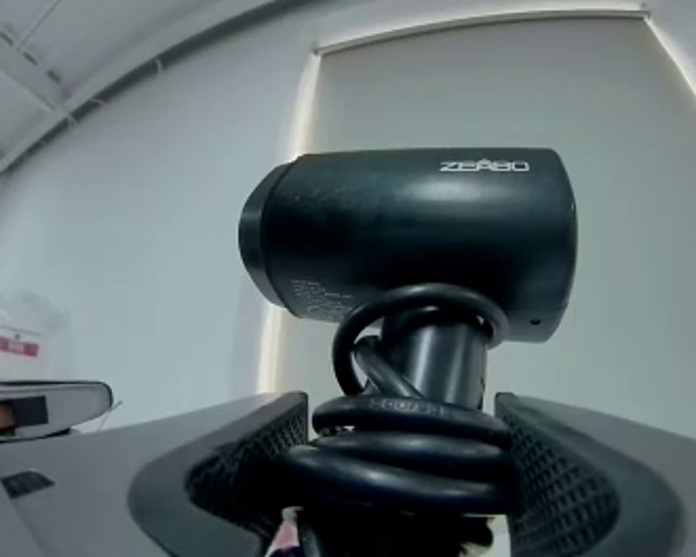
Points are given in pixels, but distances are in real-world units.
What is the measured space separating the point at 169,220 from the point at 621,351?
1.529 meters

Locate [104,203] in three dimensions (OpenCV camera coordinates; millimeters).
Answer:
(-1230, -333, 1404)

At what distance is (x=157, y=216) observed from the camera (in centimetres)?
119.3

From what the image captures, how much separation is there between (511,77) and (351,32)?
793 mm

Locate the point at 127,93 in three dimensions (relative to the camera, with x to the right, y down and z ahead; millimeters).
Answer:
(-1523, -1165, 1743)

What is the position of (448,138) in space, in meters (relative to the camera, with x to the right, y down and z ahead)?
(0.340, -0.483, 0.992)

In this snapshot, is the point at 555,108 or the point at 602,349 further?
the point at 555,108

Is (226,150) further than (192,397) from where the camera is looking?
Yes

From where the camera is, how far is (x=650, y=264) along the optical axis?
662 mm

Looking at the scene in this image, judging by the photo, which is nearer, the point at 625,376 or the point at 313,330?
the point at 625,376

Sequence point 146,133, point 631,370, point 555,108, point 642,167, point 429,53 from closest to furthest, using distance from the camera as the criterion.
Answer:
point 631,370
point 642,167
point 555,108
point 429,53
point 146,133

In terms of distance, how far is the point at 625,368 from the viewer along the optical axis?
638 mm

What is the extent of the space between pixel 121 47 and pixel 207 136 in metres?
1.295

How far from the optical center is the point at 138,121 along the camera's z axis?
153.6 centimetres

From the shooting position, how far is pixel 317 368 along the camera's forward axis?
0.933 meters

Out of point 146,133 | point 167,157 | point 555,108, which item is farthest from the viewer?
point 146,133

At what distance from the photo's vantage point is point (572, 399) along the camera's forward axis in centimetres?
67.1

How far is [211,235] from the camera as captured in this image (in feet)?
3.423

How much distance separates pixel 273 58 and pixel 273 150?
22.71 inches

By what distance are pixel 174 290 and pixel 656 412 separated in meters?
1.471

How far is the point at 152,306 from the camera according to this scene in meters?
1.061

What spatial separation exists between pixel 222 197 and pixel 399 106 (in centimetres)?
74.1

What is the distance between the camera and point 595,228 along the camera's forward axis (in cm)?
74.5
